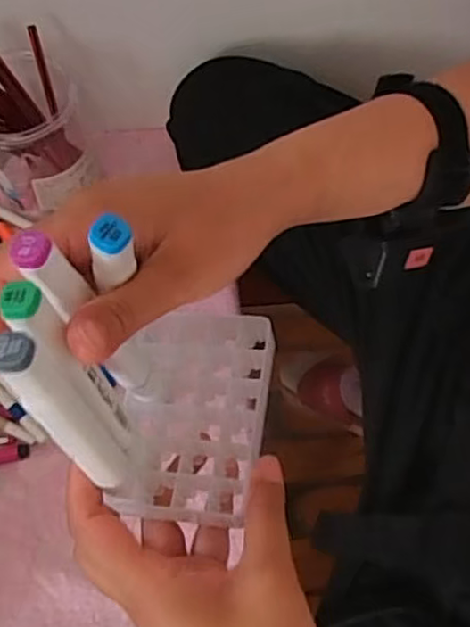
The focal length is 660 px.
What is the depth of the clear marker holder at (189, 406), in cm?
35.2
